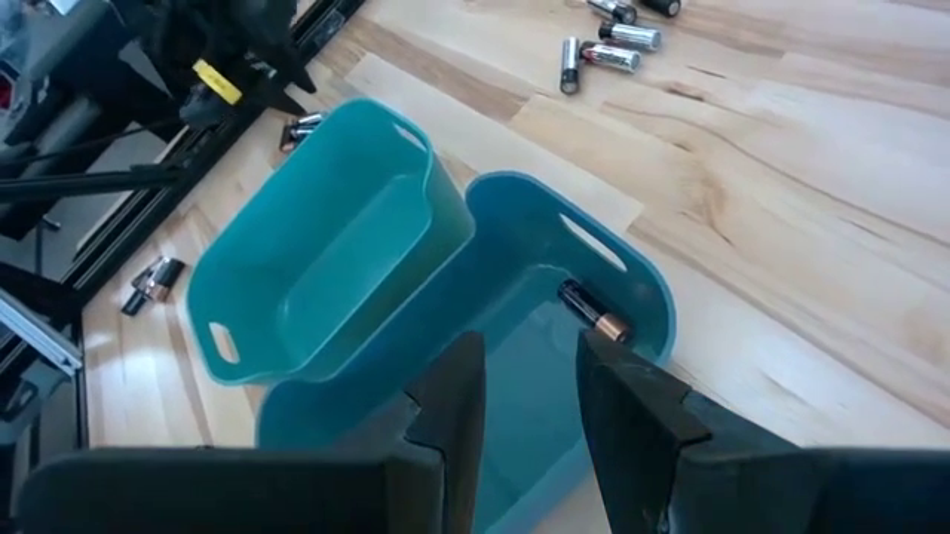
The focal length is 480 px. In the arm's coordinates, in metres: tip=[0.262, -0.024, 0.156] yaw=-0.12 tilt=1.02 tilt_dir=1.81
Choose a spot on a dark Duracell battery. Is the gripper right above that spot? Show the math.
Dark Duracell battery: pixel (579, 298)
Where the gripper would land: (671, 467)
Gap right in the image ≈ -0.029 m
Gap up in the image ≈ 0.091 m
Image right, in the arm's axes = (cos(yaw), sin(yaw)) = (cos(-0.12), sin(-0.12)) = (0.993, -0.120)
Image up, in the arm's axes = (-sin(yaw), cos(yaw)) = (0.120, 0.993)
Move = gap right * image right + gap up * image up = -0.029 * (0.993, -0.120) + 0.091 * (0.120, 0.993) = (-0.018, 0.094) m
Target = tip + move = (0.262, -0.024) + (-0.018, 0.094) = (0.244, 0.070) m
Length of the move = sqrt((-0.018)^2 + 0.094^2) = 0.096 m
Lined up (within 0.02 m)? 0.096 >= 0.02, so no
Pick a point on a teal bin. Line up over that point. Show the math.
Teal bin: pixel (354, 221)
Where the gripper would land: (671, 467)
Gap right in the image ≈ -0.219 m
Gap up in the image ≈ 0.218 m
Image right, in the arm's axes = (cos(yaw), sin(yaw)) = (cos(-0.12), sin(-0.12)) = (0.993, -0.120)
Image up, in the arm's axes = (-sin(yaw), cos(yaw)) = (0.120, 0.993)
Move = gap right * image right + gap up * image up = -0.219 * (0.993, -0.120) + 0.218 * (0.120, 0.993) = (-0.191, 0.243) m
Target = tip + move = (0.262, -0.024) + (-0.191, 0.243) = (0.071, 0.219) m
Length of the move = sqrt((-0.191)^2 + 0.243^2) = 0.309 m
Already lined up (within 0.02 m)? 0.309 >= 0.02, so no
